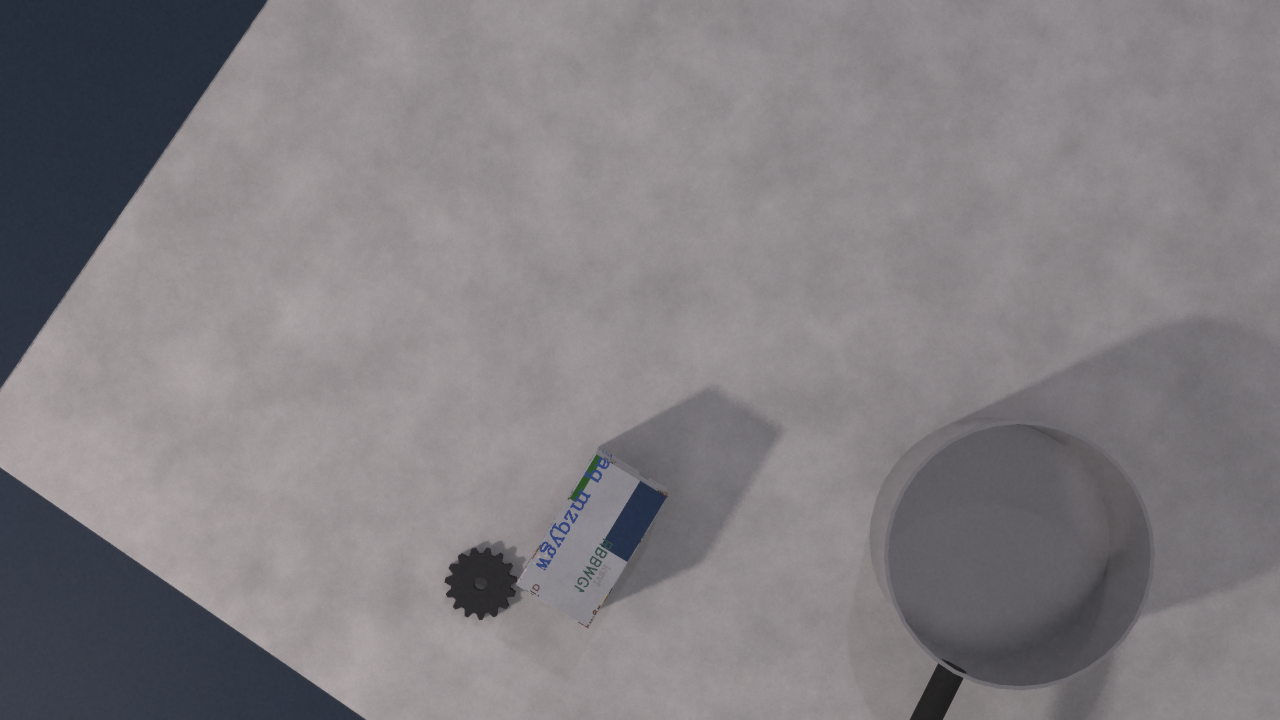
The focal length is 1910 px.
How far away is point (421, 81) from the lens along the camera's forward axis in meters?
1.52

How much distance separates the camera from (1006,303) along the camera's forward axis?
1520mm

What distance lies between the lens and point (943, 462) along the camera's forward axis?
4.979 ft

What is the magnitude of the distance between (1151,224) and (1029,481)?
0.23m

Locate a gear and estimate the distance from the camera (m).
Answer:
(471, 592), 1.513 m

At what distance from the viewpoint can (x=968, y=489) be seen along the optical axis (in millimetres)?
1518

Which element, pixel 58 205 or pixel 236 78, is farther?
pixel 58 205

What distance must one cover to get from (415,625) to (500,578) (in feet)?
0.26

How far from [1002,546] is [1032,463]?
0.231 feet

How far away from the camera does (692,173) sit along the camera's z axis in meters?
1.52

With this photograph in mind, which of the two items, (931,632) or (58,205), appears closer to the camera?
(931,632)

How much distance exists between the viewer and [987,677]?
1.43 m

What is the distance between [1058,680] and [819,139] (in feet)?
1.50

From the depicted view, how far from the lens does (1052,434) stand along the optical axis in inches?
58.49

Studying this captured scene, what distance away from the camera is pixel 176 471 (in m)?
1.52

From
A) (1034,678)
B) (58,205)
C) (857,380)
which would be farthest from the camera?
(58,205)

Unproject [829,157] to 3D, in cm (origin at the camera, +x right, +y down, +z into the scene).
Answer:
(15.1, -16.1, 151.8)

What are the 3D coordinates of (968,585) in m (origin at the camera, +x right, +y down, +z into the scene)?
(0.262, 0.180, 1.519)
